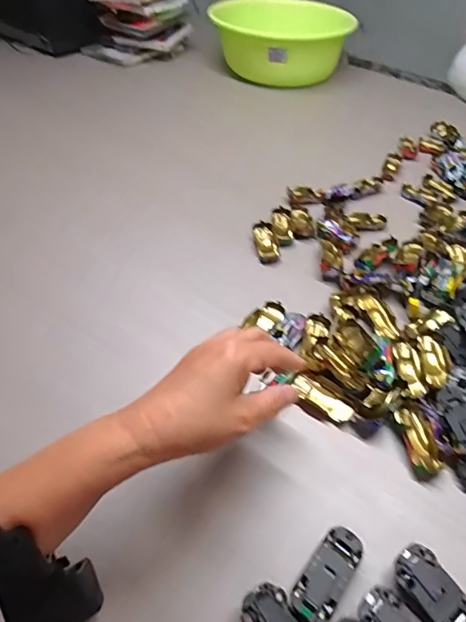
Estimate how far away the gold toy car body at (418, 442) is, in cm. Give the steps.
Edge pixels: (404, 404), (432, 480)
Real size: about 7.2 cm
Size in pixels = sqrt((432 - 404)^2 + (480 - 404)^2) = 81 px
Focal length: about 450 px
Depth = focal length * real size / size in pixels = 450 * 7.2 / 81 = 40.0 cm
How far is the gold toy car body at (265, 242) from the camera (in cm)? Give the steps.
Edge pixels: (259, 221), (273, 263)
Real size: about 5.8 cm
Size in pixels = sqrt((273 - 259)^2 + (263 - 221)^2) = 44 px
Depth = focal length * real size / size in pixels = 450 * 5.8 / 44 = 59.3 cm
